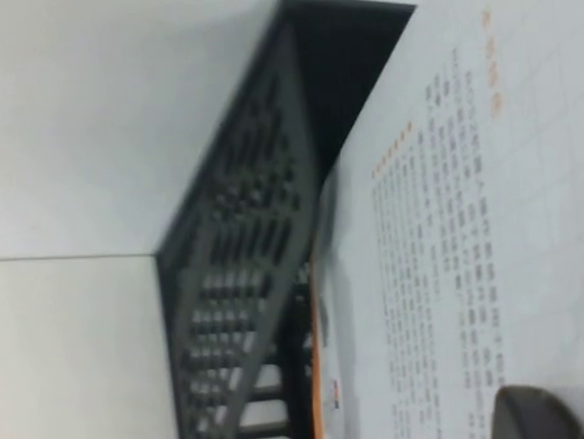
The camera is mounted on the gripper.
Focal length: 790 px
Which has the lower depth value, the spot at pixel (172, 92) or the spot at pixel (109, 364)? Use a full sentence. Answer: The spot at pixel (172, 92) and the spot at pixel (109, 364) differ in depth, and the closer of them is the spot at pixel (172, 92).
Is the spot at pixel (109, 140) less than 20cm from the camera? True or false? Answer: False.
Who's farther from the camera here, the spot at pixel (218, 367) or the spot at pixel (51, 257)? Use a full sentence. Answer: Ranking the spot at pixel (218, 367) and the spot at pixel (51, 257) by depth, the farther comes out as the spot at pixel (51, 257).
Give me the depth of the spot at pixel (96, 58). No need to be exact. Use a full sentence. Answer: Along the camera's viewing axis, the spot at pixel (96, 58) is 34cm out.
